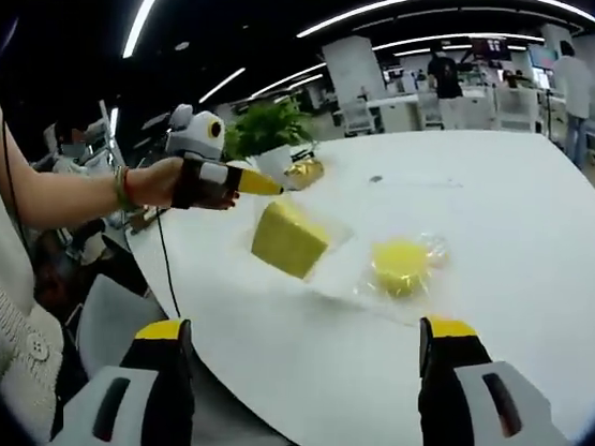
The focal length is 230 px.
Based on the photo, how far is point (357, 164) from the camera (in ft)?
2.543

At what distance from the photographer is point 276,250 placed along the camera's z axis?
0.902 feet

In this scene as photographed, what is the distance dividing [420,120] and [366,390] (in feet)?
10.914

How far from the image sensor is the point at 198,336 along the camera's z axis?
1.070 ft

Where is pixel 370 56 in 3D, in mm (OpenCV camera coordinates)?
(1756, -4111, 4247)

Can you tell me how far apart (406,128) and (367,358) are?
3.216m

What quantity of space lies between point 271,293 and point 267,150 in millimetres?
627

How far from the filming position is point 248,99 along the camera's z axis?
5.197m

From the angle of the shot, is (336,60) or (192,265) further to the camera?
(336,60)

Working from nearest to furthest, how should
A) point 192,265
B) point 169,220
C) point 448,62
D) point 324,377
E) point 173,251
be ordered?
point 324,377 → point 192,265 → point 173,251 → point 169,220 → point 448,62

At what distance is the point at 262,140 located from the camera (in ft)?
2.686

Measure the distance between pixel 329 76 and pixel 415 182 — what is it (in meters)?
5.558

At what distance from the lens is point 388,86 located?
4.531 meters

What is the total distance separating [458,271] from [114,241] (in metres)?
1.424

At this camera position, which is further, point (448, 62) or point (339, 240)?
point (448, 62)

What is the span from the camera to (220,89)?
497.3 centimetres

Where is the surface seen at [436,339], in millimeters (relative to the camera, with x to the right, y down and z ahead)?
(58, 49, 72)

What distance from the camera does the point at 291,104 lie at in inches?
32.93

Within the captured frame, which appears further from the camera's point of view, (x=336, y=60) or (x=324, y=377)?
(x=336, y=60)

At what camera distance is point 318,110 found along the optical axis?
509.4cm

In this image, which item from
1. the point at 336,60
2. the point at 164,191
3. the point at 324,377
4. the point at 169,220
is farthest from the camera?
the point at 336,60

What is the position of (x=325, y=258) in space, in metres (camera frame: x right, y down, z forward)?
(0.049, 0.064, 0.398)

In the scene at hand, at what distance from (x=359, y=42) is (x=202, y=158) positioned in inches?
238.13
